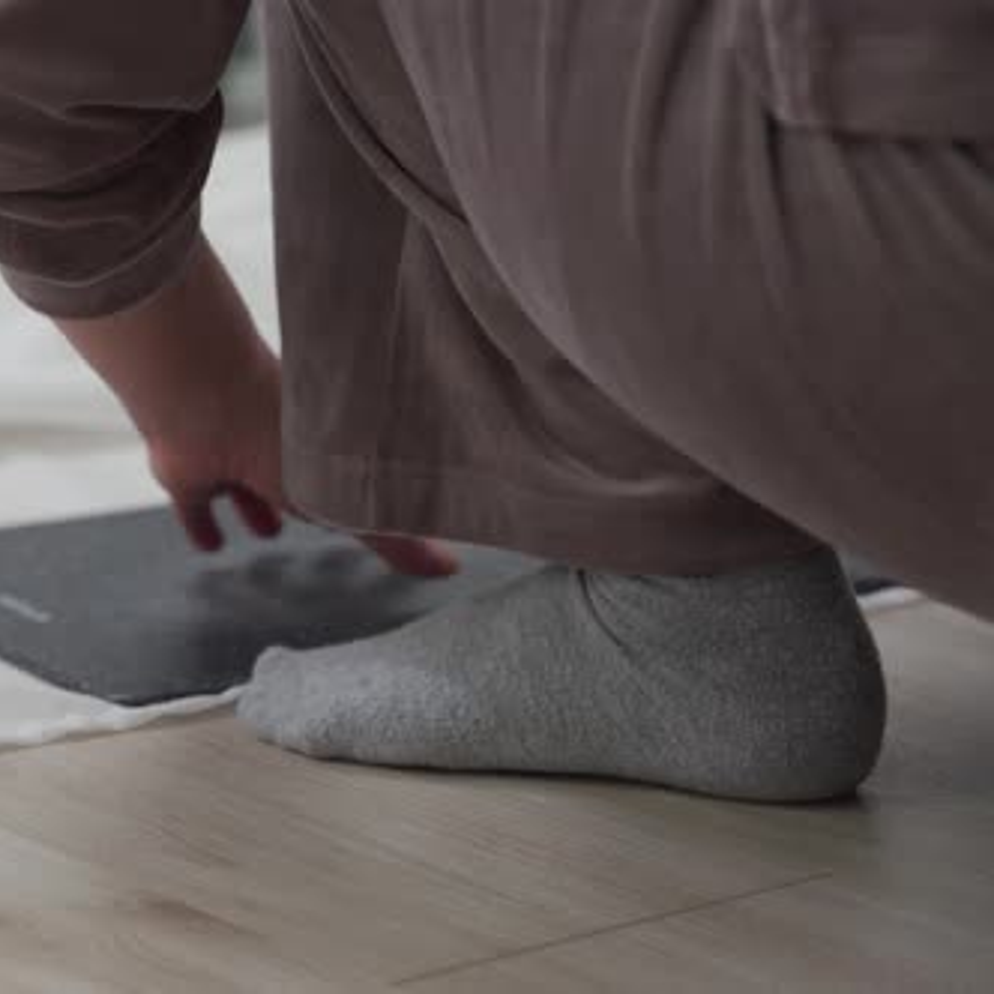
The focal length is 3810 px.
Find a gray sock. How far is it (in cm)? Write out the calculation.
Position in the image: (606, 684)
Edge pixels: (241, 702), (881, 678)
Size in pixels = √((881 − 241)² + (702 − 678)²) = 640 px
Real size ≈ 25.4 cm
Depth = focal length × real size ÷ size in pixels = 3810 × 25.4 ÷ 640 = 151.2 cm
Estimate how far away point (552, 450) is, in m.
1.486
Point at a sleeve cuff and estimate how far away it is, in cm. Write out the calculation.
Position in the image: (118, 279)
Edge pixels: (31, 306), (202, 244)
Size in pixels = √((202 − 31)² + (306 − 244)²) = 182 px
Real size ≈ 7.4 cm
Depth = focal length × real size ÷ size in pixels = 3810 × 7.4 ÷ 182 = 154.9 cm
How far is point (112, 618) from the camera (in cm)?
173.0
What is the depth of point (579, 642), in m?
1.524
